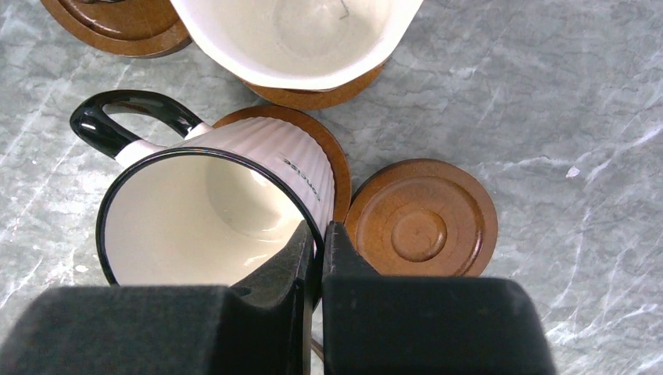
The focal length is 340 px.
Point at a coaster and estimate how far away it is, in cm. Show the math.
Pixel: (422, 215)
Opposite edges: (347, 217), (496, 217)
Span in pixels = 496 − 347 = 149 px
Real span ≈ 10.4 cm
Depth = focal length × real span / span in pixels = 340 × 10.4 / 149 = 23.7 cm
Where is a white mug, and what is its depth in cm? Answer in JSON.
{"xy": [210, 198], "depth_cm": 18.2}
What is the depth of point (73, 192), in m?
0.235
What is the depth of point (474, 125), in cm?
23.1
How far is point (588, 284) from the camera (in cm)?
26.5
